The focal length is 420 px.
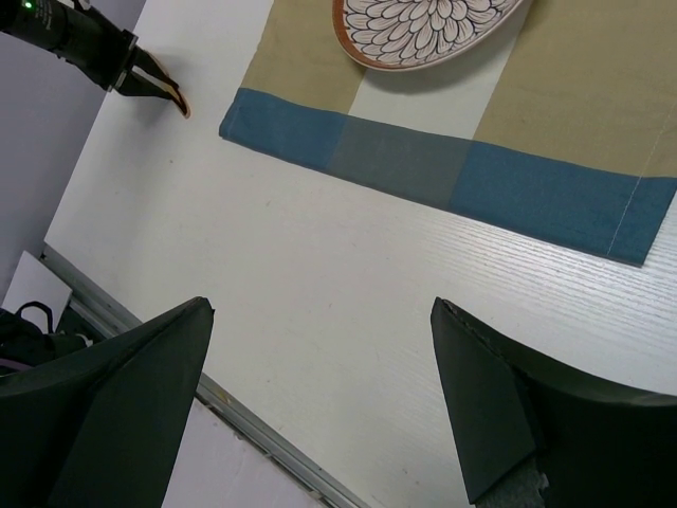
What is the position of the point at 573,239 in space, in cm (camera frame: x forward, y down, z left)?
(30.5, -1.5, -17.4)

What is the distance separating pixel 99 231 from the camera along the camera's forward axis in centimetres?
63.2

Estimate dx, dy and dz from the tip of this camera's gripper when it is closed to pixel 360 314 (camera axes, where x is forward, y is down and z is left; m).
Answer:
(0.234, 0.034, -0.026)

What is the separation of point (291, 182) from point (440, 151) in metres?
0.168

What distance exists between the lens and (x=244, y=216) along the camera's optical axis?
0.482m

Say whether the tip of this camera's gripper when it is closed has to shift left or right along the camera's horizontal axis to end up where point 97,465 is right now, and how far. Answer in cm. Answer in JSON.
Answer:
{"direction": "left", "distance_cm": 4.0}

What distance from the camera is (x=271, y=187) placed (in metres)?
0.471

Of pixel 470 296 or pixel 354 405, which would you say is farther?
pixel 354 405

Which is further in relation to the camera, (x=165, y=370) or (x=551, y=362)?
(x=165, y=370)

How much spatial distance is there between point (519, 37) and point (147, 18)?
62.5cm

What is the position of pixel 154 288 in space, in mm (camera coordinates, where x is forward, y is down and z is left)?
(538, 36, 240)

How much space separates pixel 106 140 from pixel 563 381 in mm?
769

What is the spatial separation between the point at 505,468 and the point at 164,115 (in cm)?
65.0

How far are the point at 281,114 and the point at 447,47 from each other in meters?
0.196

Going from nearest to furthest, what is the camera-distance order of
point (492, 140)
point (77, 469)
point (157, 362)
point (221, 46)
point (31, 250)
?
point (77, 469), point (157, 362), point (492, 140), point (221, 46), point (31, 250)

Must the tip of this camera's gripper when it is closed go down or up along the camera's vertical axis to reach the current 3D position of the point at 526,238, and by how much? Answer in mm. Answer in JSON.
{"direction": "up", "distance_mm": 34}

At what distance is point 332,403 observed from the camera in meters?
0.380

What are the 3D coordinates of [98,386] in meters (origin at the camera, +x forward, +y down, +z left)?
(0.079, 0.024, 0.046)

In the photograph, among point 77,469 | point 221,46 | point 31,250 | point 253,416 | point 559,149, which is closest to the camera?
point 77,469

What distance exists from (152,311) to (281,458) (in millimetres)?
262

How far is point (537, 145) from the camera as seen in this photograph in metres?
0.331

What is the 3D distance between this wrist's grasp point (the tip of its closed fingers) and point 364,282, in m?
0.241

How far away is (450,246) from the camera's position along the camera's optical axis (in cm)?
35.4

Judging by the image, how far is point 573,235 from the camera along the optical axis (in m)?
0.306

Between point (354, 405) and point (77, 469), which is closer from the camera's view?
point (77, 469)

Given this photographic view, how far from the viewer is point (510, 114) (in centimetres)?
34.7

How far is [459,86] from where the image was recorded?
0.375 meters
